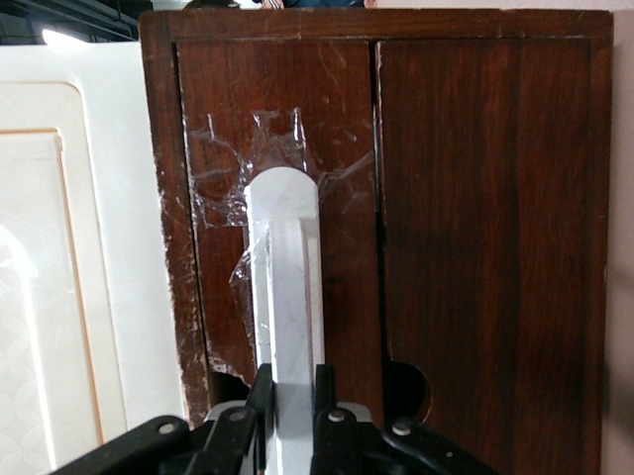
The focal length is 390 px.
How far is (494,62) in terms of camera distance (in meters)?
0.166

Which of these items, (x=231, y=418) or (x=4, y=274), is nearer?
(x=231, y=418)

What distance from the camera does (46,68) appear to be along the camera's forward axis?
0.159 m

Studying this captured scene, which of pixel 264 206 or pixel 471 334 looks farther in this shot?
pixel 471 334

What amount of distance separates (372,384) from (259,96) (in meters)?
0.139

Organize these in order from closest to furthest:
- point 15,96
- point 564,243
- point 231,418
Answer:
1. point 231,418
2. point 15,96
3. point 564,243

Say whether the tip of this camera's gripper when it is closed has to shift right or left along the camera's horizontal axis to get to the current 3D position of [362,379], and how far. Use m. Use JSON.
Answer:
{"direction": "right", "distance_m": 0.032}

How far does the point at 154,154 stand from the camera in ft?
0.516

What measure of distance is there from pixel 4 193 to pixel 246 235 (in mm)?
105

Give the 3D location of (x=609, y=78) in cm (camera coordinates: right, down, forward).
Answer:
(13.2, -7.5, 17.4)

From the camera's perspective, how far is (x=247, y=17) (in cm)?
15.4

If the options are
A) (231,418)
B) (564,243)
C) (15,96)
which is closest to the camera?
(231,418)

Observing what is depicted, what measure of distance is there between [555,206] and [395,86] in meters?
0.094

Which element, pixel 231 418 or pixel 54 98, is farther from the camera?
pixel 54 98

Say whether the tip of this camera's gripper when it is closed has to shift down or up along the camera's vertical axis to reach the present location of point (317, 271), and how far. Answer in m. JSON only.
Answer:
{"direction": "up", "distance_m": 0.041}

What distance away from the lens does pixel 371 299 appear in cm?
17.6

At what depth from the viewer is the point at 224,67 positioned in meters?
0.155

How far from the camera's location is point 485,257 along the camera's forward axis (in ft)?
0.586

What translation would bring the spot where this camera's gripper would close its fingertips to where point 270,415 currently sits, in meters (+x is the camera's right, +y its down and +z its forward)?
(-0.005, 0.007, -0.031)

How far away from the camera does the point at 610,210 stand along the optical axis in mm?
184

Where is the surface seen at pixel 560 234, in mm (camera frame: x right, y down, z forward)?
(114, -4, 181)

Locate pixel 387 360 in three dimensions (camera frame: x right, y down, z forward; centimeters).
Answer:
(3.2, 5.6, 18.2)

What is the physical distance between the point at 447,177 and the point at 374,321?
73mm

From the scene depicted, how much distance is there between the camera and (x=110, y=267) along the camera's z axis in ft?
0.559

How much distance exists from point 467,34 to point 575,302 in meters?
0.137

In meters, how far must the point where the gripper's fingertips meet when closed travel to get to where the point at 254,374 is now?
0.023

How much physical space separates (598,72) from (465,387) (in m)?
0.159
